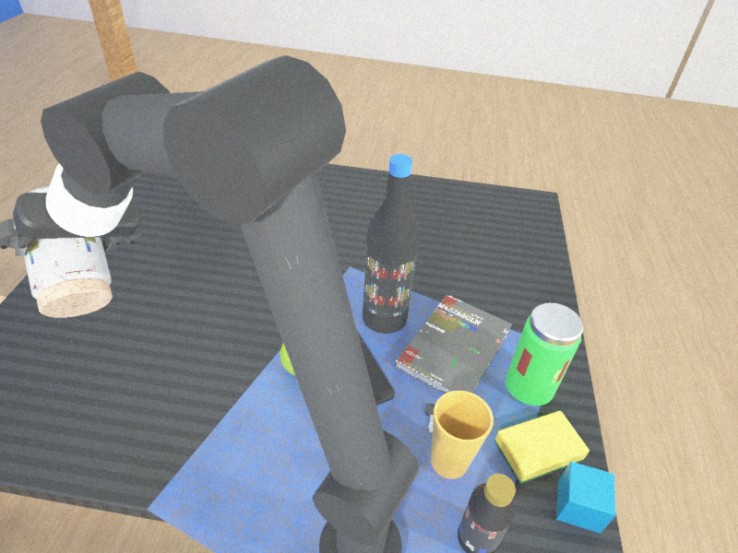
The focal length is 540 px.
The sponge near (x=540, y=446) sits 71.2 cm from the camera.
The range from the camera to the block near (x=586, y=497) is 63.9 cm.
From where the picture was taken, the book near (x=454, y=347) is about 84.7 cm away.
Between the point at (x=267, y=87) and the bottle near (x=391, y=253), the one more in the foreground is the point at (x=267, y=87).
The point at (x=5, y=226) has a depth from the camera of 48.8 cm.
